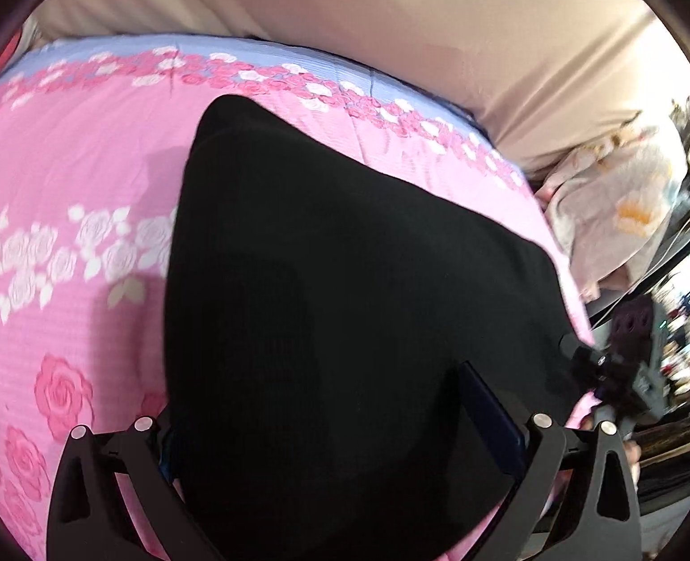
- In this picture, how far from the camera is pixel (149, 335)? Report lengths in centimeters. No need to be exact.
- Pixel (149, 335) sits about 9 cm away.
- What depth does the camera see pixel (197, 455) at? Report lengths in centimeters. No need to be exact.
- I'd say 6 cm.
- distance camera pixel (196, 393)
Report lengths in centimeters. No need to be exact.
- Maybe 7 cm.
- How far does the camera sit from pixel (141, 206)? Report lengths in centimeters. No need to be exact.
- Approximately 12 cm.
- So how far away from us is pixel (208, 100) in this picture? Report lengths in centimeters. No need to be exact.
- Approximately 19 cm.
- What's the depth to pixel (292, 499)? Report lengths in centimeters. No need to be exact.
- 7 cm, roughly.
- For this image, determine the depth of pixel (543, 452). Report lengths in centimeters. No need to be exact.
- 5 cm or so.
- Any idea how far pixel (149, 335) is from pixel (141, 206)? Report lengths in centimeters. No need to be exact.
- Around 7 cm, point to point.
